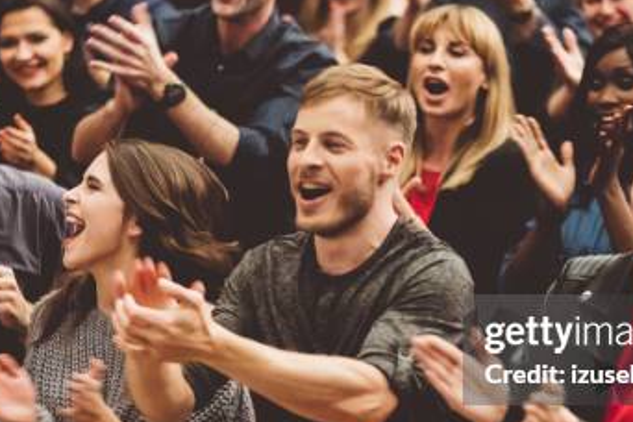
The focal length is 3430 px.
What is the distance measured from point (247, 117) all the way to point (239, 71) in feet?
0.48

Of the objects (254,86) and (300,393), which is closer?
(300,393)

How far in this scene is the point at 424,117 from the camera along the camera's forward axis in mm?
6432

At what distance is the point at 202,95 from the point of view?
686 cm

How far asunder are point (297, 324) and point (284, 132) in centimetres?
136

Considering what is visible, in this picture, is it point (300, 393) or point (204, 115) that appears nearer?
point (300, 393)

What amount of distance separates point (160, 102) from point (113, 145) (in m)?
0.84

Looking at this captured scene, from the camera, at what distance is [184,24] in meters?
7.11

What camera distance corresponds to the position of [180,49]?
7.01 metres

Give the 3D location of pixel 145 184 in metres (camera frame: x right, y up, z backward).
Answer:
(-0.28, 0.04, -5.53)

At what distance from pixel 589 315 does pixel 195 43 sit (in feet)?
5.66

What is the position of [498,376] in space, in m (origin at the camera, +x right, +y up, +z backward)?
(0.28, -0.26, -5.29)

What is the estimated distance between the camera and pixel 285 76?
6.80m

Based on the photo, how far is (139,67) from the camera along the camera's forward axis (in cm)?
635

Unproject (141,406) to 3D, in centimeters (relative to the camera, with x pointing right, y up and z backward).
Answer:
(-26, -29, -512)

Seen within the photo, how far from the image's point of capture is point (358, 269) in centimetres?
528

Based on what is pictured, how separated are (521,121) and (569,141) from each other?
0.31 ft

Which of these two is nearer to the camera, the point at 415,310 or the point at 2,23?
the point at 415,310

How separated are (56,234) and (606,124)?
1.07 m

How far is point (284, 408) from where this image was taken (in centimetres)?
555

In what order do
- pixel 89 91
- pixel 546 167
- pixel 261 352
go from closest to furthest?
pixel 261 352, pixel 546 167, pixel 89 91

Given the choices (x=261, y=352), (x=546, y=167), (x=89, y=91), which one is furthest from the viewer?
(x=89, y=91)

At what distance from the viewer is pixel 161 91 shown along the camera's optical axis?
6.36 metres
